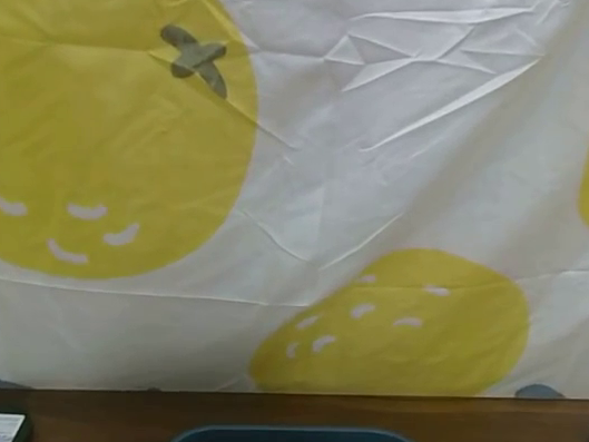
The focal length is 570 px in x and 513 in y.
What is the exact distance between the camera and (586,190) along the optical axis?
542mm

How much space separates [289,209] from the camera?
0.49 metres

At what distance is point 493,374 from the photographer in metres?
0.66

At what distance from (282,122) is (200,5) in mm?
110

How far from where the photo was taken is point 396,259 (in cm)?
54.2

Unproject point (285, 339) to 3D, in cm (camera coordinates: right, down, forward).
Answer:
(-0.9, 13.8, 59.4)

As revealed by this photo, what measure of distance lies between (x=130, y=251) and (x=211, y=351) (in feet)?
0.55

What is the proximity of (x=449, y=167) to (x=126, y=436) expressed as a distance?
445 mm

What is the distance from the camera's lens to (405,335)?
1.987ft

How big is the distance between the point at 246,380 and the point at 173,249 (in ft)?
0.74

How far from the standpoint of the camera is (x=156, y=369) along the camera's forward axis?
1.995 feet

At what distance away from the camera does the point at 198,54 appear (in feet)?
1.35

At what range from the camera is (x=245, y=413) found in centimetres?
63.8

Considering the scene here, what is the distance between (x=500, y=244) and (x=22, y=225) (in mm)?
437

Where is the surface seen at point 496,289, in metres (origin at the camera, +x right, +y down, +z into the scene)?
(0.199, 0.077, 0.585)

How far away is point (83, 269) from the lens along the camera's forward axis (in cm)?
50.4

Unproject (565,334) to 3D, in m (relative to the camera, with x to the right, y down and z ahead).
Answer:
(0.291, 0.136, 0.637)
